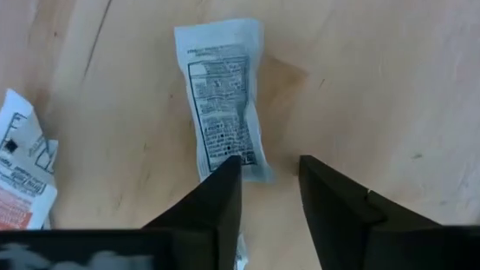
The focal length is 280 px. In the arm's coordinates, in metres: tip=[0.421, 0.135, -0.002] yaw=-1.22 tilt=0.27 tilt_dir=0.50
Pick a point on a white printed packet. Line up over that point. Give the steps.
White printed packet: at (15, 190)
Spot straight below the gripper: (277, 170)
Error right in the picture ≈ -0.100 m
Error up in the picture ≈ -0.007 m
Picture right, in the arm's axes = (cos(yaw), sin(yaw)) = (cos(-1.22), sin(-1.22)) = (0.344, -0.939)
Picture up, in the arm's axes = (-sin(yaw), cos(yaw)) = (0.939, 0.344)
Move = error right · picture right + error up · picture up = -0.100 · (0.344, -0.939) + (-0.007) · (0.939, 0.344) = (-0.041, 0.091) m
New position = tip + move = (0.421, 0.135) + (-0.041, 0.091) = (0.380, 0.226) m
Length of the move = √((-0.041)² + 0.091²) = 0.100 m
Lined up to begin with (within 0.02 m)? 0.100 ≥ 0.02, so no
